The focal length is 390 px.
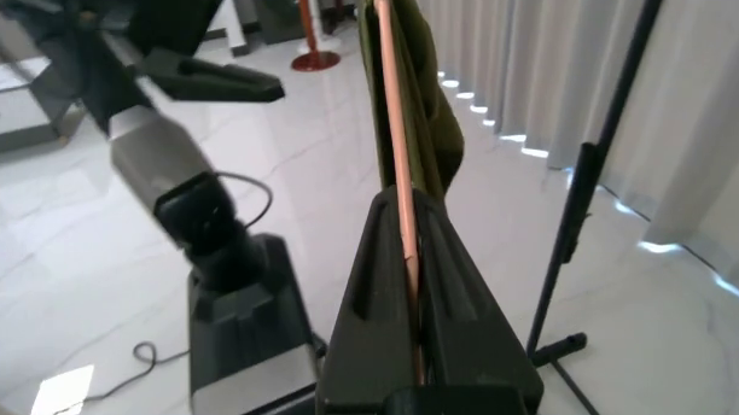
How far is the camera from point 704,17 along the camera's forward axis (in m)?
1.07

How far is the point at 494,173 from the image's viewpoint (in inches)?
72.66

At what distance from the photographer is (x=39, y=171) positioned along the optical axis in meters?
2.37

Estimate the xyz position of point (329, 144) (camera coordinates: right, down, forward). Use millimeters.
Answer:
(-225, -352, 2169)

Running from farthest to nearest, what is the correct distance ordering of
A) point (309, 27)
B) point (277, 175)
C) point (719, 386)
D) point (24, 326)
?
point (309, 27)
point (277, 175)
point (24, 326)
point (719, 386)

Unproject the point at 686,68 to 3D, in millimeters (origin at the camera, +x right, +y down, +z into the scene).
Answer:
(963, -423, 1165)

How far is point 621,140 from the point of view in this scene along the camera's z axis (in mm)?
1493

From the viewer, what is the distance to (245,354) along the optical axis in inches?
18.19

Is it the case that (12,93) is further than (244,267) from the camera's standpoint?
Yes

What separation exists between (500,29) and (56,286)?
227.2cm

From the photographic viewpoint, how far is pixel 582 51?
4.802 ft

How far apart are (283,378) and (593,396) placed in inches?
39.36

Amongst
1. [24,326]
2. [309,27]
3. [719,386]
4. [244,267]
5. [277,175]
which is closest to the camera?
[244,267]

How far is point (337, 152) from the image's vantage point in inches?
82.38

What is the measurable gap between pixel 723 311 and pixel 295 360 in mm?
1402

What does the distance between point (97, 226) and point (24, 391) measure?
806mm

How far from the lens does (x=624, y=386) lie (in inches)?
41.77

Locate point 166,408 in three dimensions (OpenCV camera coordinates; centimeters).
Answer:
(-59.3, 58.6, 112.1)

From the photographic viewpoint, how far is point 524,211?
162.4 centimetres

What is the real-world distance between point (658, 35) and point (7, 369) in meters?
2.41

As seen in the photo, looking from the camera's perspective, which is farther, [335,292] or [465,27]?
[465,27]

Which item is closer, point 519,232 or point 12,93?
point 519,232

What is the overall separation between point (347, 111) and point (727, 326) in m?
2.00
